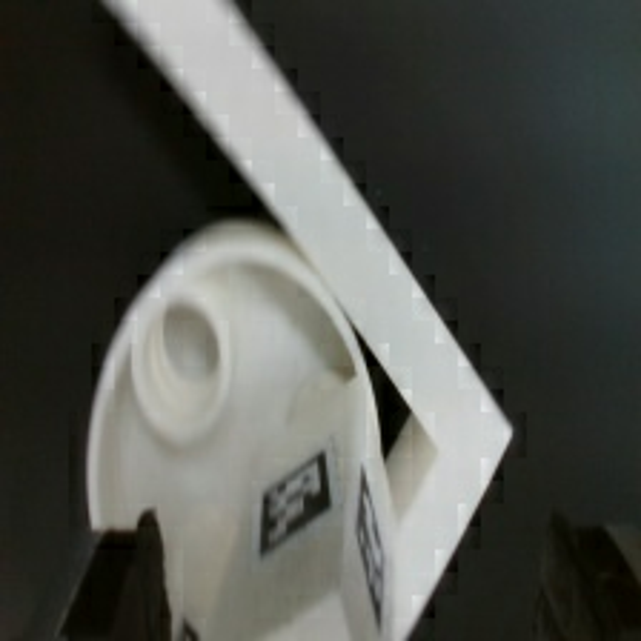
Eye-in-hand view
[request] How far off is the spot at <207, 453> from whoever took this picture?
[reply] 18.0cm
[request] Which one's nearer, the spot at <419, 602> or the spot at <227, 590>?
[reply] the spot at <227, 590>
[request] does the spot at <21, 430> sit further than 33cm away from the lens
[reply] nope
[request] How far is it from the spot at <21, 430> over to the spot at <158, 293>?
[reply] 7.7cm
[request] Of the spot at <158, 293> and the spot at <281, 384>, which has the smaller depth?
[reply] the spot at <158, 293>
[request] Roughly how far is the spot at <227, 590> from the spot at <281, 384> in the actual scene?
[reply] 6.5cm
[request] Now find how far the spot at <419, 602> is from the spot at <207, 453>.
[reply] 8.8cm
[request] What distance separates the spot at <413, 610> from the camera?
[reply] 17.2cm
